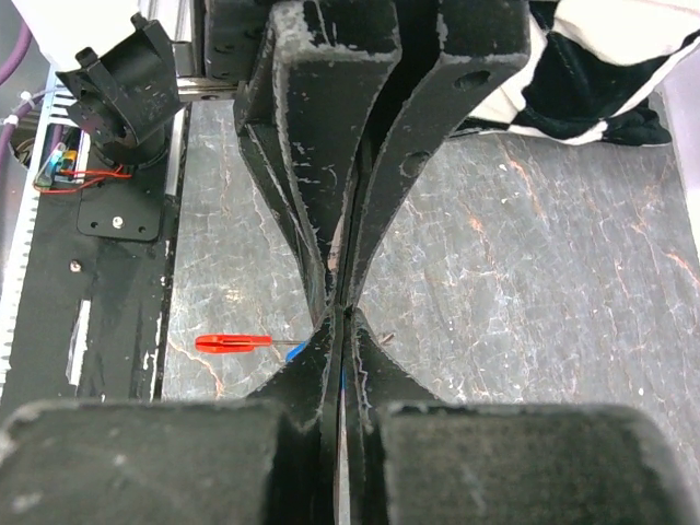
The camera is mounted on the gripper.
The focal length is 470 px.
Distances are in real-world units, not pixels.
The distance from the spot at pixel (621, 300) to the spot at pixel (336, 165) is 60.6 cm.
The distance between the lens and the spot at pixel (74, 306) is 40.5 cm.
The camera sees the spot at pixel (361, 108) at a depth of 9.7 cm.
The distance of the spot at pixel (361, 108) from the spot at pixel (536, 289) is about 52.3 cm.
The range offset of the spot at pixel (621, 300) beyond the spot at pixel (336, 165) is 48.8 cm.
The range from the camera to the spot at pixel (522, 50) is 9.0 cm.
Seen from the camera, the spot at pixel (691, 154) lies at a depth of 71.5 cm.
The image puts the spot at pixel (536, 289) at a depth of 56.7 cm.
